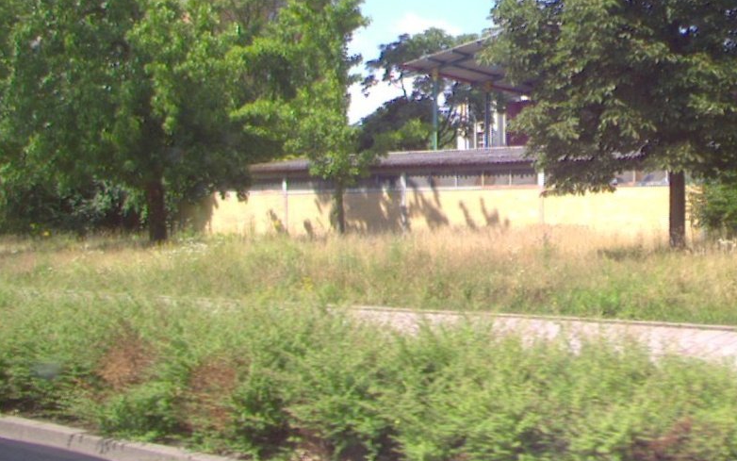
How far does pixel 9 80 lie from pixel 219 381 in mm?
21401

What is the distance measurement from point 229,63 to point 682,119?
1115cm

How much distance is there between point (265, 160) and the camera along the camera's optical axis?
41.4 m

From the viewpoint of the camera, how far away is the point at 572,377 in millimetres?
5086

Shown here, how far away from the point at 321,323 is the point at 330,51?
570 inches

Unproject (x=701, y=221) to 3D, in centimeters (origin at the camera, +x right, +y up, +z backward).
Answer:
(915, 24, -2441)

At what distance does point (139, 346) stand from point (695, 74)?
1100cm

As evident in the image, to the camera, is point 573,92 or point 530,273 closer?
point 530,273

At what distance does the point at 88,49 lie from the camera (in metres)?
25.0

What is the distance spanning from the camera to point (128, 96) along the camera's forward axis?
77.6 ft

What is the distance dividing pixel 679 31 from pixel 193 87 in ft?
43.7

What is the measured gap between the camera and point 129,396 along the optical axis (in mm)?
6698

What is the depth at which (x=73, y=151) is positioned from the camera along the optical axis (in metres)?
24.4

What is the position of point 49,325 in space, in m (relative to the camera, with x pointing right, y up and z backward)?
(-2.56, -0.75, -8.07)

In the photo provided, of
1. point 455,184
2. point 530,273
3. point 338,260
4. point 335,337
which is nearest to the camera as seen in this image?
point 335,337

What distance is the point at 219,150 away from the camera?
25.8 meters

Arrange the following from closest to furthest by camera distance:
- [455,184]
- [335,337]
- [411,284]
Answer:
[335,337] → [411,284] → [455,184]

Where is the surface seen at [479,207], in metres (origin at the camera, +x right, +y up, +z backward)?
(3.68, 0.70, -30.37)

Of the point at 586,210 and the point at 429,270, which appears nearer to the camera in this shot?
the point at 429,270

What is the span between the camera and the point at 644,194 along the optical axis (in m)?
27.0

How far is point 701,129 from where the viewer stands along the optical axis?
1621 centimetres

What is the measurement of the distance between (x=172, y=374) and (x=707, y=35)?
1230 centimetres
